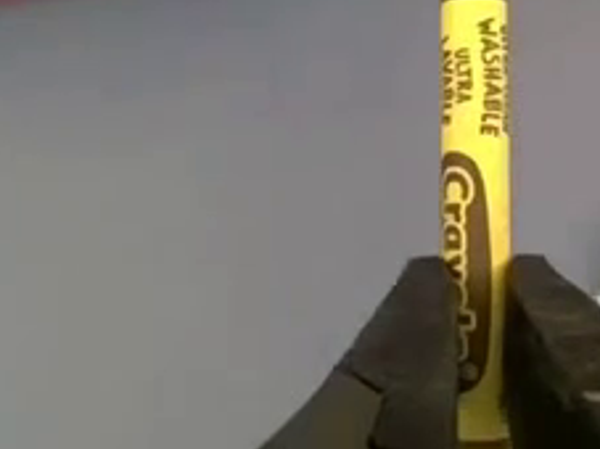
Query: Estimate the true distance between the spot at pixel (48, 360) and the yellow crayon located at (466, 170). Roughly is fine.
Result: 112 millimetres
Query: Is the yellow crayon located at (466, 170) more distant from the camera than 50 millimetres? True or false?
Result: true
Query: How far would I have to move to get from the spot at pixel (413, 336) to the spot at pixel (474, 394) in a straight line? Roughly is fine.
Result: 19 millimetres
Query: Of the spot at pixel (48, 360) and the spot at pixel (413, 336), which has the smaller depth?
Result: the spot at pixel (413, 336)
Query: Let me check the distance from the spot at pixel (492, 244) to the spot at pixel (315, 109). Roughly is fine.
Result: 87 millimetres
Query: The spot at pixel (374, 85) further away than the spot at pixel (492, 244)? True or false?
Result: true
